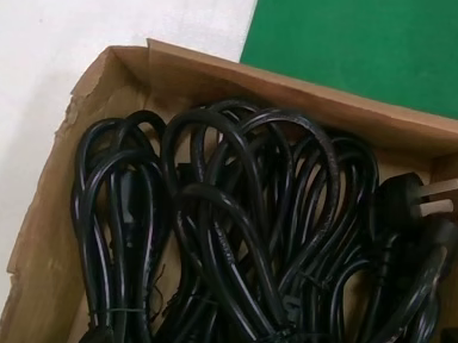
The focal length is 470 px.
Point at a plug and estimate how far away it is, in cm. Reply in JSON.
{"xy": [403, 197], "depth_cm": 23.8}
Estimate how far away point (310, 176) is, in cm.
24.2
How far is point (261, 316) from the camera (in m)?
0.195
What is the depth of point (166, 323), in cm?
23.3
